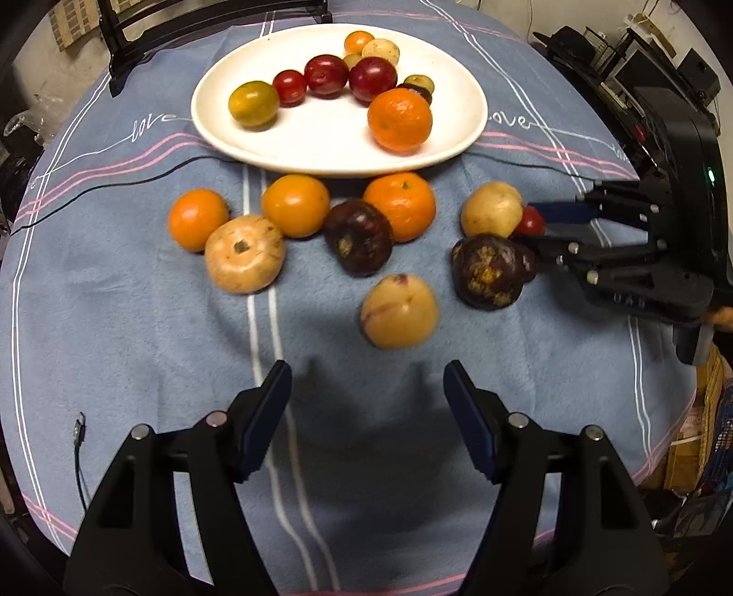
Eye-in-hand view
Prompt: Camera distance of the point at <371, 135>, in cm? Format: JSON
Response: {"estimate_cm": 19.2}

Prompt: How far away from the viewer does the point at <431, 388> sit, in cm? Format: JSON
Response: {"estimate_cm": 14.8}

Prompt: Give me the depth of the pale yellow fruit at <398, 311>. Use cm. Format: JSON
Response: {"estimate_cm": 13.4}

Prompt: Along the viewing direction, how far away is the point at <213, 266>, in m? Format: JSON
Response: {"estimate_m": 0.132}

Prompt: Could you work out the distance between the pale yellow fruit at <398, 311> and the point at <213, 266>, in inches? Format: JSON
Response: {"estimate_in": 3.9}

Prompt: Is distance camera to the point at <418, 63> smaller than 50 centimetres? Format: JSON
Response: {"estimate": true}

